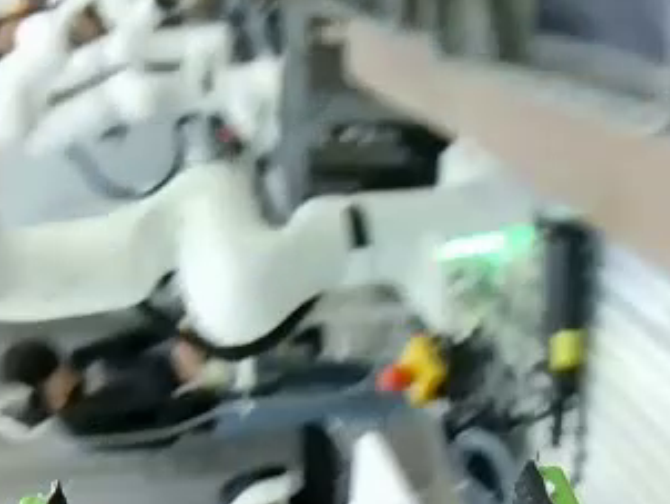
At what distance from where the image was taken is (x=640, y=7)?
49.3 centimetres

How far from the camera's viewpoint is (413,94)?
2.883ft

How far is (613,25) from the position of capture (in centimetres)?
52.3

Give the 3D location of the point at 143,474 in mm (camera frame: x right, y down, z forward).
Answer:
(-1034, 1210, 4231)

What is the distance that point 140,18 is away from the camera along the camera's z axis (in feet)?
6.31

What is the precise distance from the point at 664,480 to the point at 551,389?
0.615 ft

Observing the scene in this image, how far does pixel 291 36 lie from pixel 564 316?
127.0 centimetres

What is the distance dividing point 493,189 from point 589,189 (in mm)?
428

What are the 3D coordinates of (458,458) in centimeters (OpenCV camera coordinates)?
(17.0, 27.7, 107.2)

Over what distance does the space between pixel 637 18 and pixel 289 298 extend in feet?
1.87

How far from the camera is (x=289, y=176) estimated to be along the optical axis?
2091 millimetres

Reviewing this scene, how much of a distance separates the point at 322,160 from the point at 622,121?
1941 mm

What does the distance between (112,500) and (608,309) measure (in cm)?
376.7

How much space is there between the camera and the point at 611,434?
0.81 metres

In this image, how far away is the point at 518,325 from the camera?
3.076ft

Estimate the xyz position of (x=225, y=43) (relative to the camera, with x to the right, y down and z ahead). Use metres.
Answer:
(-0.309, -0.605, 2.288)

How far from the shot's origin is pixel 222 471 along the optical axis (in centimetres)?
435.2

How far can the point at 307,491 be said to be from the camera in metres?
3.72
